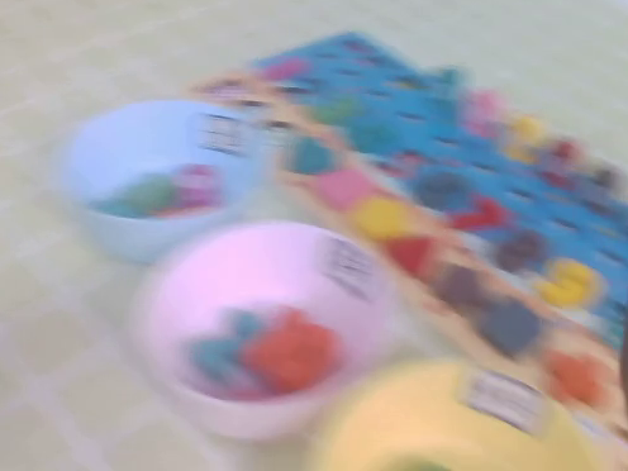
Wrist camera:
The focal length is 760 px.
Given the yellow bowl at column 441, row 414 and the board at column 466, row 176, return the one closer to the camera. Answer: The yellow bowl, it seems.
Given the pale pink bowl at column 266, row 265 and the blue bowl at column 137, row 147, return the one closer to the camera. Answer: The pale pink bowl, it seems.
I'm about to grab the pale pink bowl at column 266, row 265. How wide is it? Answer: roughly 12.4 centimeters
